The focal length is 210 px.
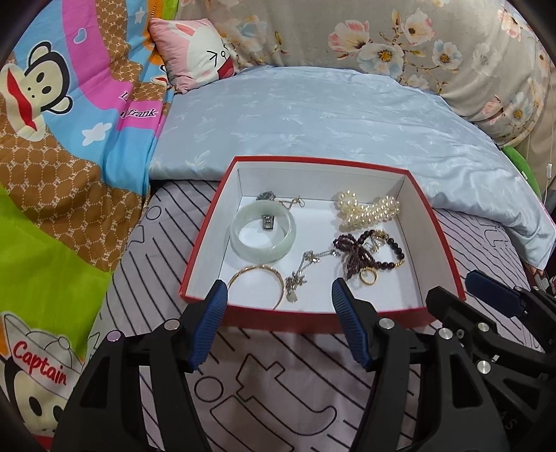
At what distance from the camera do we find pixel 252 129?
1.153ft

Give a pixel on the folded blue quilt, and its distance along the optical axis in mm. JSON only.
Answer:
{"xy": [312, 118], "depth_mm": 395}

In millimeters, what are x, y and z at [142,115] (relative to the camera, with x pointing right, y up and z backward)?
(-287, 234, -344)

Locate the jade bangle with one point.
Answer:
(262,231)

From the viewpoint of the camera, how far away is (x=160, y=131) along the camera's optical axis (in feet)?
1.175

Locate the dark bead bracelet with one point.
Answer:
(368,254)

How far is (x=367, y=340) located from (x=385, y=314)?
0.072m

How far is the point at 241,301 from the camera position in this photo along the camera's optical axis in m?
0.194

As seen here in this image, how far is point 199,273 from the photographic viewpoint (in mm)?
163

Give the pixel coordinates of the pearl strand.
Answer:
(368, 209)

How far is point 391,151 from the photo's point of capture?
318mm

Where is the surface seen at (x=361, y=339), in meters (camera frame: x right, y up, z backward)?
(0.032, -0.043, -0.069)

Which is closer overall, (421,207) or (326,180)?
(421,207)

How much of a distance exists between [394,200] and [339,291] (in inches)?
8.17

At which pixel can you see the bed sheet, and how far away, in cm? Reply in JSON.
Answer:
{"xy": [278, 382], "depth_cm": 14.4}

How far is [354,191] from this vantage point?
0.881 feet

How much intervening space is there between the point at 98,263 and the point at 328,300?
333 millimetres

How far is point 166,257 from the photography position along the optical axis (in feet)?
0.729

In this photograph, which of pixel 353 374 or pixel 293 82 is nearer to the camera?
pixel 353 374

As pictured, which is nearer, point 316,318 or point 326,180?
point 316,318

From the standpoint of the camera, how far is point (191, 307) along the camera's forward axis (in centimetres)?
8.6

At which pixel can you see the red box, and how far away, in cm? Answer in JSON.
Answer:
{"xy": [221, 194], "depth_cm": 21.5}

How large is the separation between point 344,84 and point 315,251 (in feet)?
2.408
